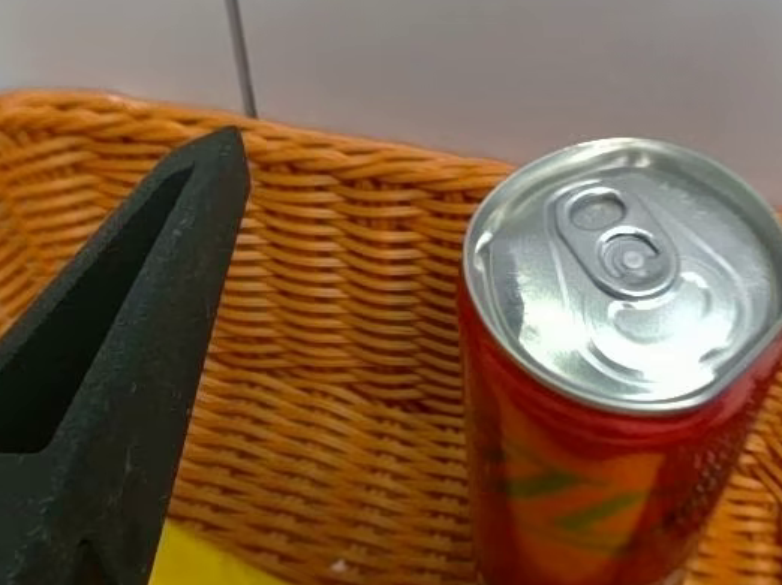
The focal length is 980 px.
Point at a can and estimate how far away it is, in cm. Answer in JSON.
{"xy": [629, 265], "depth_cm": 16.8}
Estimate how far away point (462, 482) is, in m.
0.297
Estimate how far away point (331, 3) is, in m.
0.250
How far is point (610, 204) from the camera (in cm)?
17.7
